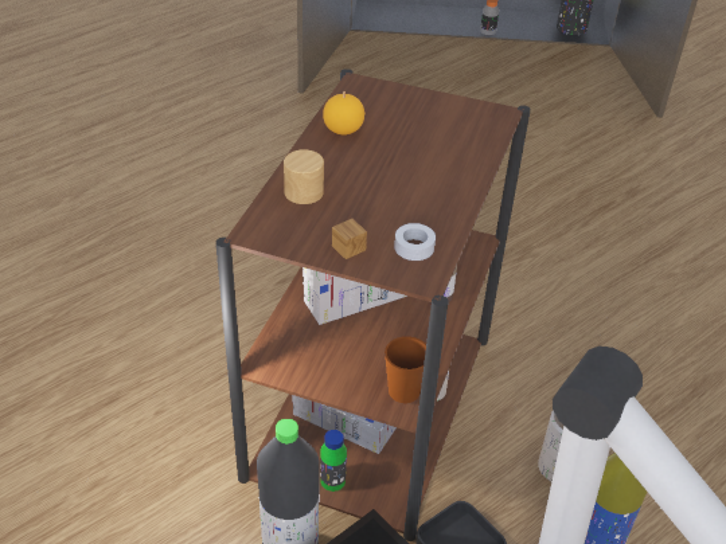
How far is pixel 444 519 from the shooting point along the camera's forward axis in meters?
1.524

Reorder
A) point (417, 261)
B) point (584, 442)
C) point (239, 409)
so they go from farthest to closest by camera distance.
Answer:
1. point (239, 409)
2. point (417, 261)
3. point (584, 442)

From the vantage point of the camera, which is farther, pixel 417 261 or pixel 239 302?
pixel 239 302

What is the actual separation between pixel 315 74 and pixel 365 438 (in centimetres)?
122.7

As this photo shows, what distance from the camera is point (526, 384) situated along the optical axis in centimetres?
174.8

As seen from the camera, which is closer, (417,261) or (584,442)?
(584,442)

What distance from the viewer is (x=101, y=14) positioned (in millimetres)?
2752

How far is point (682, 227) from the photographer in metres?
2.102

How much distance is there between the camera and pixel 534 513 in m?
1.543

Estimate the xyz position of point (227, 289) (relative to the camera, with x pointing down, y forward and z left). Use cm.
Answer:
(2.3, 125.8, 18.2)

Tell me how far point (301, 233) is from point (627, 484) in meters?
0.582

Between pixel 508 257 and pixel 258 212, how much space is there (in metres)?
0.874

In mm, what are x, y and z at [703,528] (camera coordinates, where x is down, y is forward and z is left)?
(281, 1046, -372)

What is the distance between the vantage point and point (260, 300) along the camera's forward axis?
188.6cm

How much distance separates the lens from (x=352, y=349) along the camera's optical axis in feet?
4.706

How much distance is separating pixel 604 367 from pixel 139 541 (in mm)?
814

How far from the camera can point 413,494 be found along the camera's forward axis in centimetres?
140.9
